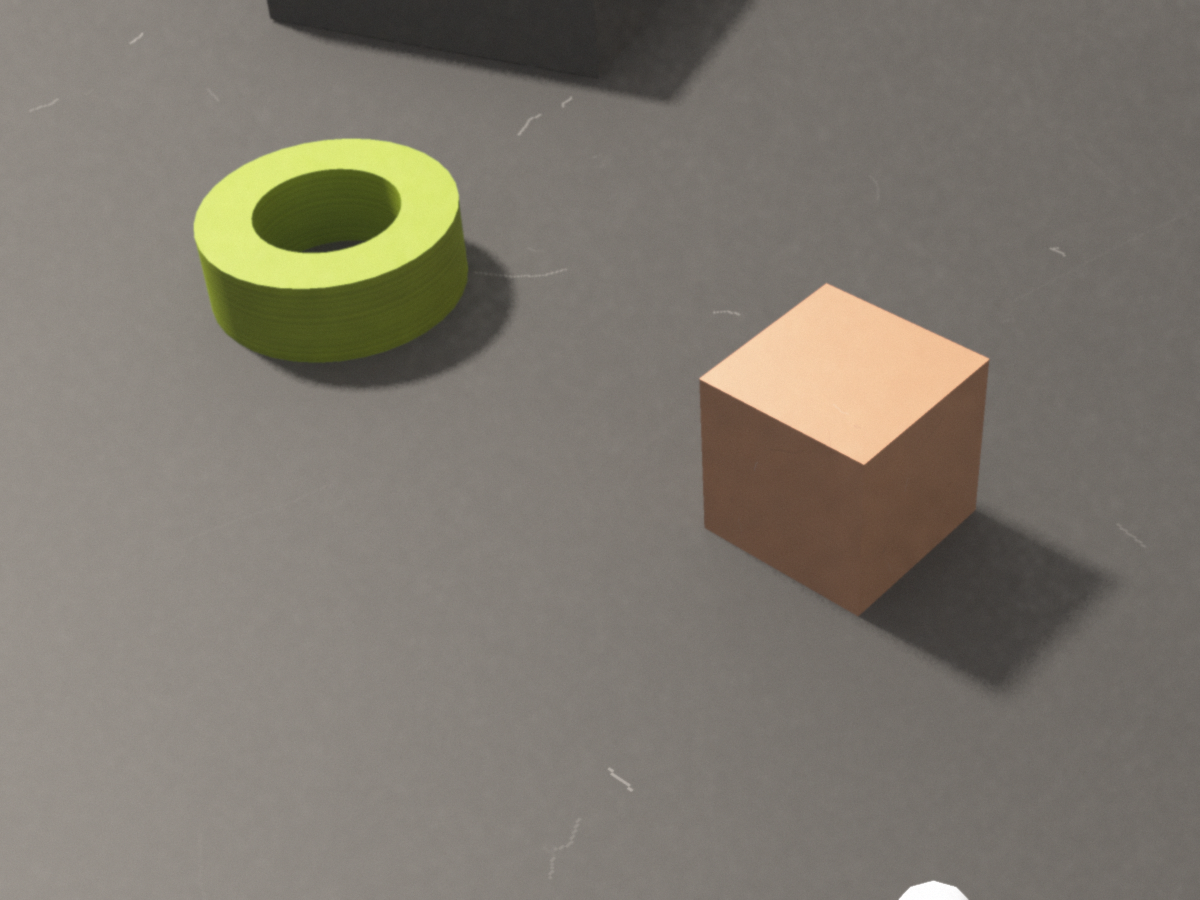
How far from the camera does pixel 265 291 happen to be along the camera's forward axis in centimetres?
38.9

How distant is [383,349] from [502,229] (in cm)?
4.9

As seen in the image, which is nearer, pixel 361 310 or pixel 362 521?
pixel 362 521

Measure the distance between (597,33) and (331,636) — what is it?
0.637 ft

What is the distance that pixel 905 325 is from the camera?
13.34 inches

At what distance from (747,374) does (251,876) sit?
4.61 inches

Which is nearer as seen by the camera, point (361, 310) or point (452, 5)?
point (361, 310)

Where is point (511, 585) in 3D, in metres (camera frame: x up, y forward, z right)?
(-0.024, 0.346, -0.016)

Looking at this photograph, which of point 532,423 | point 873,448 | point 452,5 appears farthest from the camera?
point 452,5

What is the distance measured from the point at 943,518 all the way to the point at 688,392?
0.064 m

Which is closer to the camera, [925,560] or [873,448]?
[873,448]

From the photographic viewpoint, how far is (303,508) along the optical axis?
36.5 centimetres

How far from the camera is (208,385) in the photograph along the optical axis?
1.297 ft

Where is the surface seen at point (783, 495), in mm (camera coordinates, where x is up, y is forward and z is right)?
(-8, 332, 32)

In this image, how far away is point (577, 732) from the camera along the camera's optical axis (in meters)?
0.319

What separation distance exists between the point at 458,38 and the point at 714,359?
143mm

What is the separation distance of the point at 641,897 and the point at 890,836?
40 millimetres

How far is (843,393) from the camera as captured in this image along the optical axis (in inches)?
12.82

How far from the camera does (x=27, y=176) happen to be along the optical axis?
0.461 meters

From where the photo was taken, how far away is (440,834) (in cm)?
30.5

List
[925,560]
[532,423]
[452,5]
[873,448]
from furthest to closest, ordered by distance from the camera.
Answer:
1. [452,5]
2. [532,423]
3. [925,560]
4. [873,448]

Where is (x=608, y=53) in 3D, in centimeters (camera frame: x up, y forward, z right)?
(9.9, 48.0, 0.2)

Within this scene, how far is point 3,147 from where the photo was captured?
0.472 metres
